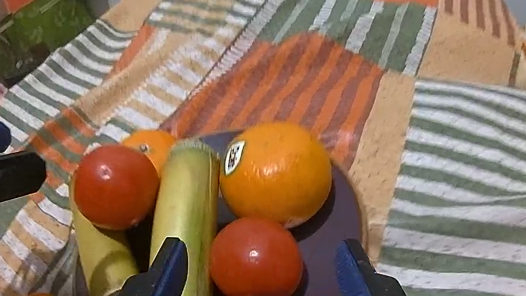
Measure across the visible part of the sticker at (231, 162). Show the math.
Physical size ≈ 2.0 cm
Edges: (228, 175), (237, 142)
Size in pixels = √((237 − 228)² + (175 − 142)²) = 34 px
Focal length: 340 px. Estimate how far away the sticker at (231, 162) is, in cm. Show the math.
Depth = focal length × physical size ÷ size in pixels = 340 × 2.0 ÷ 34 = 20.0 cm
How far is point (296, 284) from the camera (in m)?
0.16
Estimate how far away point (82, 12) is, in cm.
137.2
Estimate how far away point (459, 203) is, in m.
0.19
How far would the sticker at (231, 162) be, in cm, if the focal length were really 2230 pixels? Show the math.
Depth = focal length × physical size ÷ size in pixels = 2230 × 2.0 ÷ 34 = 131.2 cm
